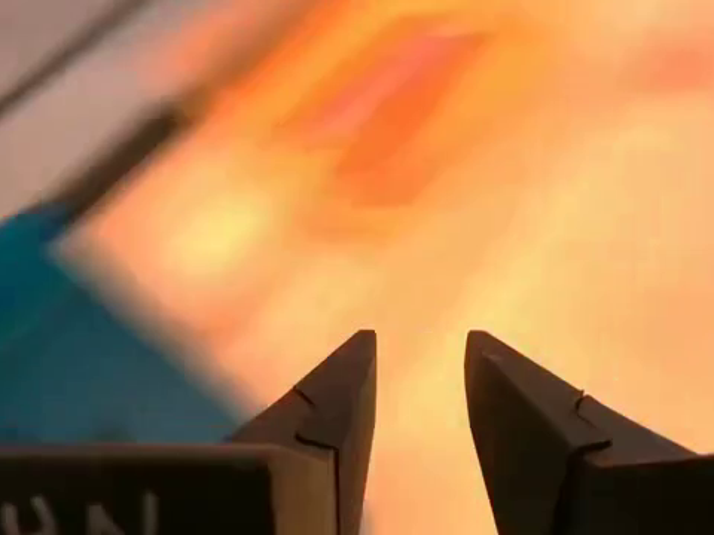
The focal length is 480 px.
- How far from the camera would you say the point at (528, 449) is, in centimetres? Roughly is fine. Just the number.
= 7
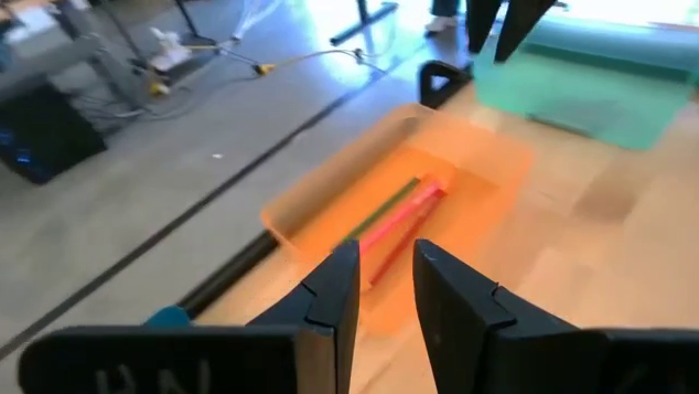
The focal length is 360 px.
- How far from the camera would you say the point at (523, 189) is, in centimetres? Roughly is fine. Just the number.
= 43
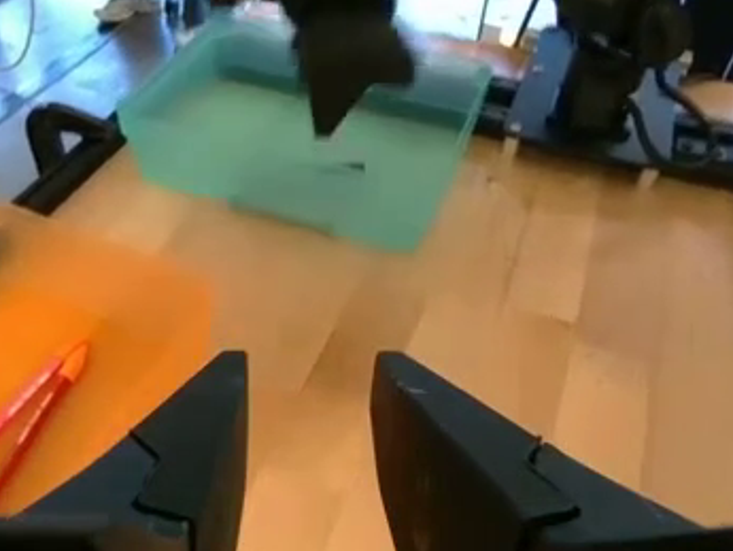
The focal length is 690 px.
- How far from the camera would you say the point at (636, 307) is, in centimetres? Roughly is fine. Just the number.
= 49
